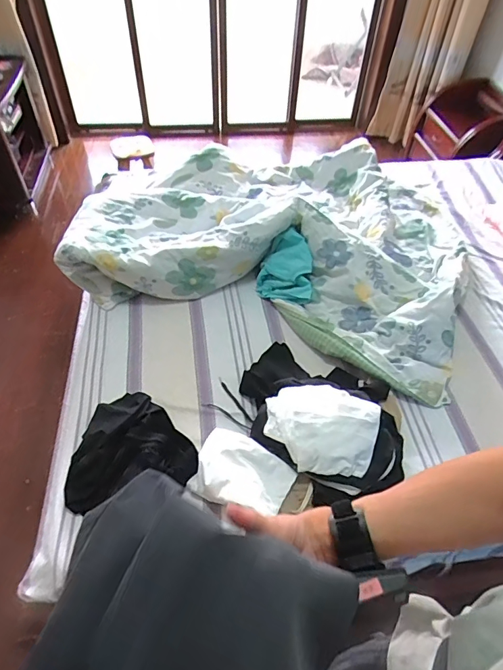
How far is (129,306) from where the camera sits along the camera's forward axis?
1469 millimetres

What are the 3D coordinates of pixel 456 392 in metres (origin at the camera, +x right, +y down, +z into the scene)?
(0.597, 0.167, 1.271)

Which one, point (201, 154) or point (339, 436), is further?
point (201, 154)

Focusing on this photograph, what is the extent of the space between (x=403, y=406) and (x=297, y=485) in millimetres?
417

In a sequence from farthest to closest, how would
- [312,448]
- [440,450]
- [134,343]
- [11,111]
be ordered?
[11,111] > [134,343] > [440,450] > [312,448]

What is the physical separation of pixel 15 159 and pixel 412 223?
79.22 inches

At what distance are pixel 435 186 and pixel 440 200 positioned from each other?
11.4cm

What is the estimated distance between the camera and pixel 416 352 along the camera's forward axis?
4.273 feet

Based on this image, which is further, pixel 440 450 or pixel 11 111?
pixel 11 111

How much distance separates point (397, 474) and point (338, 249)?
0.723m

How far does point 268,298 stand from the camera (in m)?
1.512

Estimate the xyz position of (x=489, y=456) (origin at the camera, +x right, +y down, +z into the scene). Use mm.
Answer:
(223, 114, 408)

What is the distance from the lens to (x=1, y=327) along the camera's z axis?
1966 millimetres

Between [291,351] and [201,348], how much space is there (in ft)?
0.924

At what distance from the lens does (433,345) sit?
51.27 inches

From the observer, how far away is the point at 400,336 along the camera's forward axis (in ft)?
4.278

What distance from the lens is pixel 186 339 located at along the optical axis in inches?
54.53

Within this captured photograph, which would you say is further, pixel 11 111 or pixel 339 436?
pixel 11 111

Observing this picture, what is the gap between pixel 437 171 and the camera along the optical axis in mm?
2034

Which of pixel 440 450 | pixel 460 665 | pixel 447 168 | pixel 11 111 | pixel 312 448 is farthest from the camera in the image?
pixel 11 111

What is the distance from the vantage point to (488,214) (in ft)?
5.857

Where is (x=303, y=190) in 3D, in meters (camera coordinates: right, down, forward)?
(0.228, -0.631, 1.895)

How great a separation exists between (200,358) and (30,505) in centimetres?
73.8
